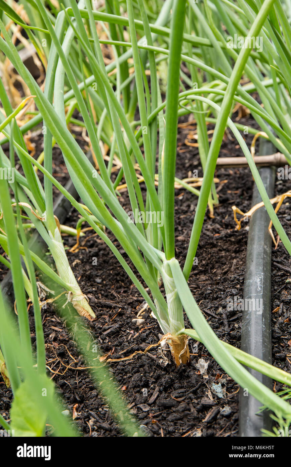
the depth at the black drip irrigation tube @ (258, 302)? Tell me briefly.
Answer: In this image, the depth of the black drip irrigation tube @ (258, 302) is roughly 37.8 cm.
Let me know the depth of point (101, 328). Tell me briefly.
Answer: The estimated depth of point (101, 328) from the camera is 41.4 cm.
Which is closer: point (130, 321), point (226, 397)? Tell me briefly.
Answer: Comparing point (130, 321) with point (226, 397), the nearer to the camera is point (226, 397).
